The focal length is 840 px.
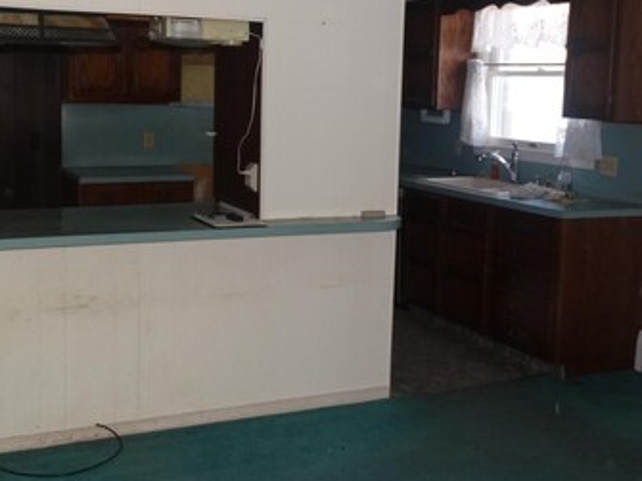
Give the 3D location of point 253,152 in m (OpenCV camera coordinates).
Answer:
(-0.30, -0.40, 3.75)

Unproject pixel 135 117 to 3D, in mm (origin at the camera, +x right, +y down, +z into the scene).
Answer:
(-1374, -905, 6086)

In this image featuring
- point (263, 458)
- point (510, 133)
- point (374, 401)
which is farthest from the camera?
point (510, 133)

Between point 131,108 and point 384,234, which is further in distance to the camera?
point 131,108

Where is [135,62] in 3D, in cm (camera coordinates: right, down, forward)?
(-132, -126, 580)

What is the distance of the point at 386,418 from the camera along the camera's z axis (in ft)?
12.7

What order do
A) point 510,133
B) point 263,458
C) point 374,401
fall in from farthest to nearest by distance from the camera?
point 510,133, point 374,401, point 263,458

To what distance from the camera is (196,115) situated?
20.6 ft

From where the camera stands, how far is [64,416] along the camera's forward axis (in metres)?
3.44

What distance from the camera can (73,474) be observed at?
3180 millimetres

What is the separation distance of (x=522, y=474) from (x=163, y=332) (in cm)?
155

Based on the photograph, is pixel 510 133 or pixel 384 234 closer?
pixel 384 234

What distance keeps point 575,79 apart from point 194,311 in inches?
98.6

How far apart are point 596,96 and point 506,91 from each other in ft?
3.37

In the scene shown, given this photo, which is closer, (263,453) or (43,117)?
(263,453)

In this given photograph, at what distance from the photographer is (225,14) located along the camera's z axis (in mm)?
3477

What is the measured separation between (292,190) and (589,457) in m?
1.66

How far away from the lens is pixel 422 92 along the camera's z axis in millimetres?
5896

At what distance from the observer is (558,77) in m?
5.12

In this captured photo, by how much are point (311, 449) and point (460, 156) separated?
118 inches

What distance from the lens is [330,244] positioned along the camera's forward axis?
3875 millimetres

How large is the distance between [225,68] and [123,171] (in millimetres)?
2167

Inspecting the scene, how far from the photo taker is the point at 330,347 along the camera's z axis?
396 cm
